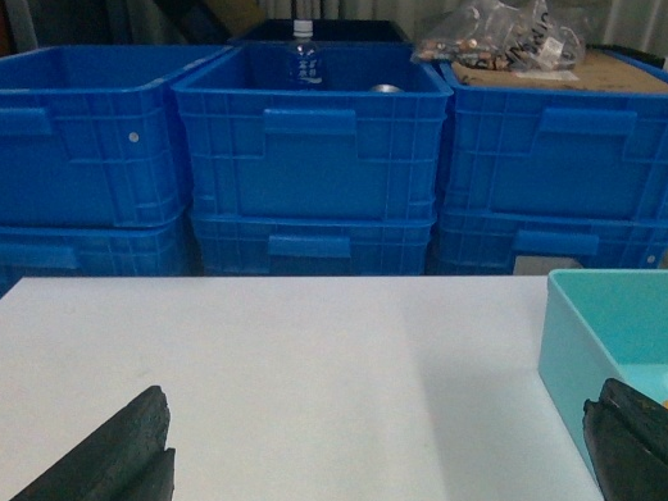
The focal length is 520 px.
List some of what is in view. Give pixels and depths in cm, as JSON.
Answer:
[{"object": "blue box", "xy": [558, 341], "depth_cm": 41.6}]

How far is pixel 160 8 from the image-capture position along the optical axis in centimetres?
132.4

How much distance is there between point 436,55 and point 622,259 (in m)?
0.39

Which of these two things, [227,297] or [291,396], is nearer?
[291,396]

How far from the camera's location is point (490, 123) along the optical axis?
0.62 meters

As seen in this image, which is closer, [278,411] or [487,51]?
[278,411]

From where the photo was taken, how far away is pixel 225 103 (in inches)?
22.80

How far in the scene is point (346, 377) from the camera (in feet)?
1.52

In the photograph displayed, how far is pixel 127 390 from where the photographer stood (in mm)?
452

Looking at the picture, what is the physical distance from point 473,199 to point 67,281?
50.3cm

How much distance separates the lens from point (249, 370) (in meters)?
0.47

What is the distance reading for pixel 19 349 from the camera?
49.8 cm

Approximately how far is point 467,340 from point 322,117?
280 mm

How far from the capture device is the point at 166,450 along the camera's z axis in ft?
0.32

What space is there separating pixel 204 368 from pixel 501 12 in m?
0.66

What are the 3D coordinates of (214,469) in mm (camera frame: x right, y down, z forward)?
(-87, 161, 374)

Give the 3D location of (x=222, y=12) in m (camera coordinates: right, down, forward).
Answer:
(-0.288, -0.618, 1.377)

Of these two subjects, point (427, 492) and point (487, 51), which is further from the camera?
point (487, 51)
